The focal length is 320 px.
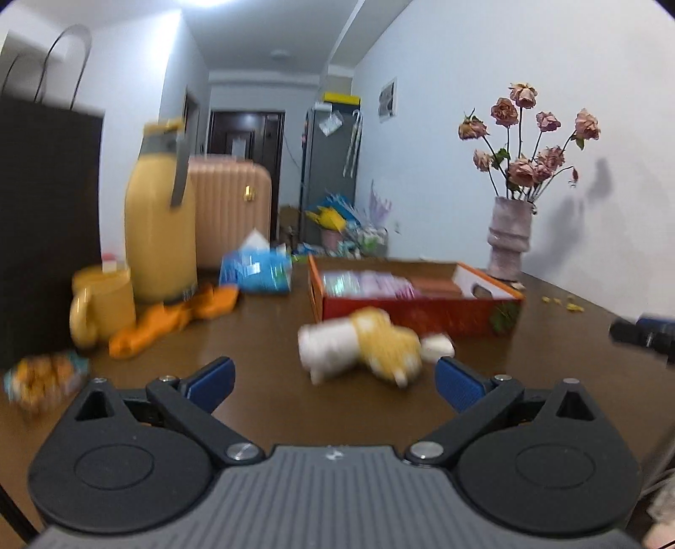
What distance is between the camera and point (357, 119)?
9.994 ft

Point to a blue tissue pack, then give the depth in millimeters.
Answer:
[257,268], 566 millimeters

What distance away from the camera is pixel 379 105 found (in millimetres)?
2532

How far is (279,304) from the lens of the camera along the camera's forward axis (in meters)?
0.534

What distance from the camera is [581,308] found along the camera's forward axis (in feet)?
2.035

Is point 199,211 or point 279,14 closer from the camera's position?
point 199,211

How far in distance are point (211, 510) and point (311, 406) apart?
0.261 meters

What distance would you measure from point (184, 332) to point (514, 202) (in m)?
0.855

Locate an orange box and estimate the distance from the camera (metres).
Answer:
(414,306), 0.409 metres

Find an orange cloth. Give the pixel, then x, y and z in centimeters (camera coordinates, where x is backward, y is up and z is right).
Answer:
[173, 317], at (-41.9, -5.2, -23.9)

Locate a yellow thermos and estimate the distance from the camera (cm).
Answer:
[160,220], 46.0 cm

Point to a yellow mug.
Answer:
[101, 308]

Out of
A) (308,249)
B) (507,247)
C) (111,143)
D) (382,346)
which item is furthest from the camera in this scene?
(308,249)

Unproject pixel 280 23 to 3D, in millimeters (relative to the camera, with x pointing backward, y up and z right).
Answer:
(-2445, 2705, -583)

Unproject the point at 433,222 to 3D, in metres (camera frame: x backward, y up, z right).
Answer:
(-1.720, 0.339, 0.551)

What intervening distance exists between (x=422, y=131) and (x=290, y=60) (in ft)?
9.533

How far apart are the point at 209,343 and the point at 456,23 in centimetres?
191.8

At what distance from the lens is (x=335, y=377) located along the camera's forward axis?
341 mm

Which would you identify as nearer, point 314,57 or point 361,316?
point 361,316

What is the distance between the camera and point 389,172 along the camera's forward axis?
2.356 m

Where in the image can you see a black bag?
(47, 220)

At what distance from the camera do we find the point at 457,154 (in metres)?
1.433

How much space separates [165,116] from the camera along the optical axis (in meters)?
2.398
